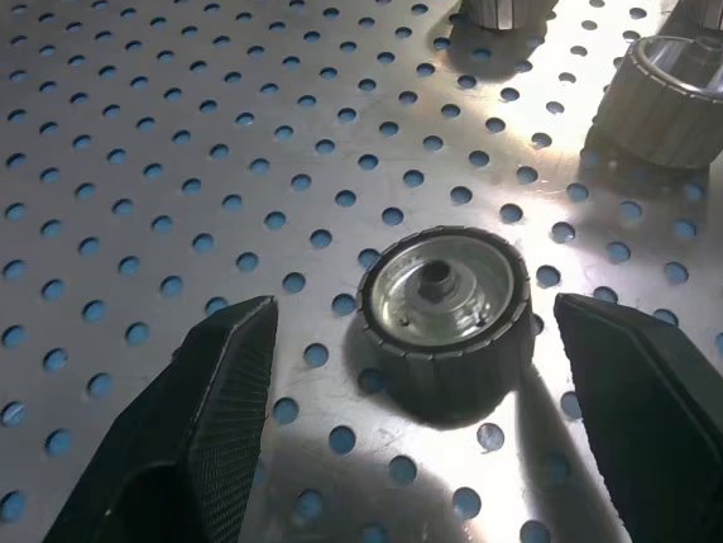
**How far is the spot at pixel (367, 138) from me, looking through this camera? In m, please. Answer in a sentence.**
The distance from the camera to the spot at pixel (367, 138) is 0.153 metres.

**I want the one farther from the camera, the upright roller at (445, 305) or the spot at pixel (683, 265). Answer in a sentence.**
Comparing the spot at pixel (683, 265) and the upright roller at (445, 305), the more distant object is the spot at pixel (683, 265).

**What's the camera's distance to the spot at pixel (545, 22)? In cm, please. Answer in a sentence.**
The distance between the lens and the spot at pixel (545, 22) is 17.6 centimetres.

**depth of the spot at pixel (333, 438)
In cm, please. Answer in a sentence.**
The distance between the lens and the spot at pixel (333, 438) is 10.9 centimetres.

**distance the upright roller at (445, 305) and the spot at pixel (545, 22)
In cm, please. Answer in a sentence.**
The direct distance between the upright roller at (445, 305) and the spot at pixel (545, 22) works out to 13.4 centimetres.

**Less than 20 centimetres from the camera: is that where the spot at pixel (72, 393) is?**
yep

